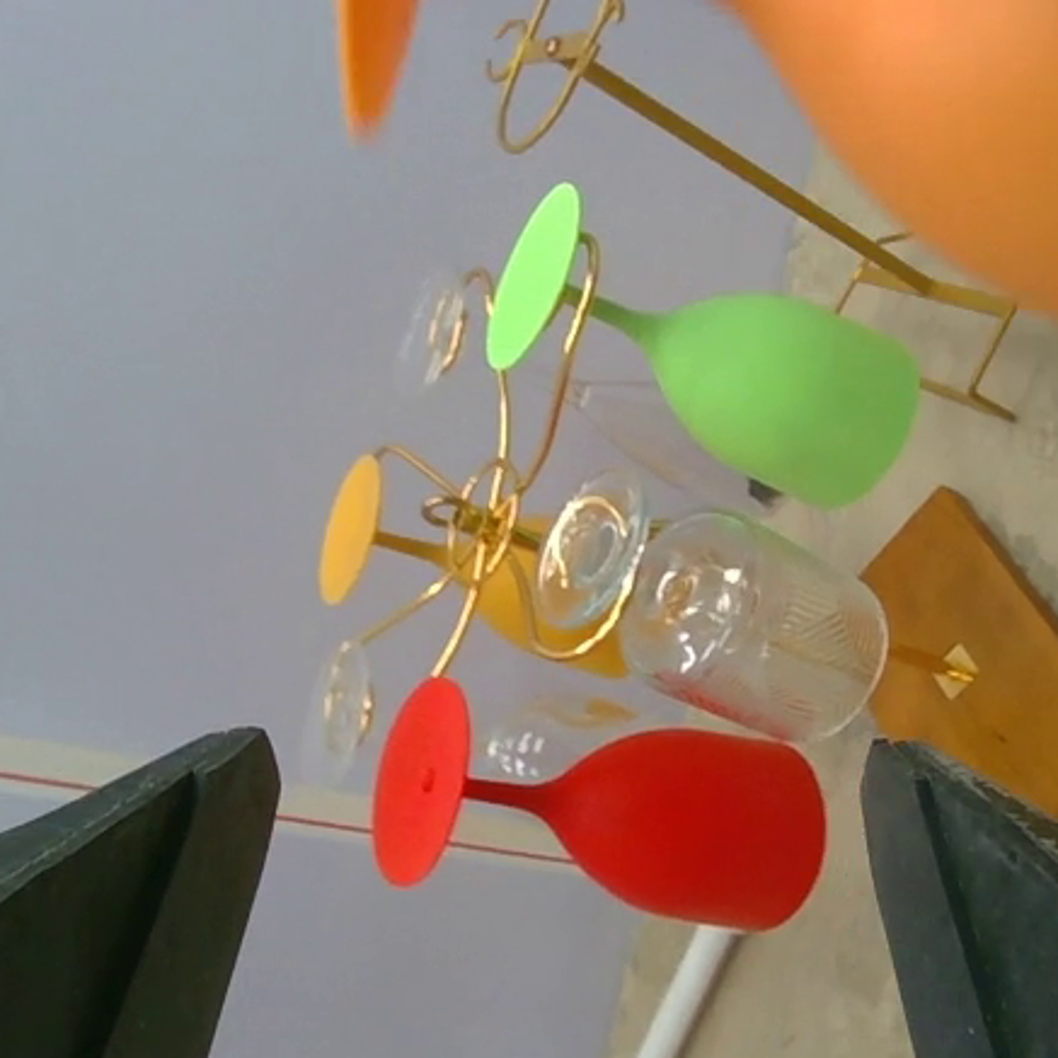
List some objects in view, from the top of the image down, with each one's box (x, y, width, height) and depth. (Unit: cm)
- green wine glass: [487, 184, 433, 324], 42.1 cm
- red wine glass: [373, 678, 453, 252], 40.0 cm

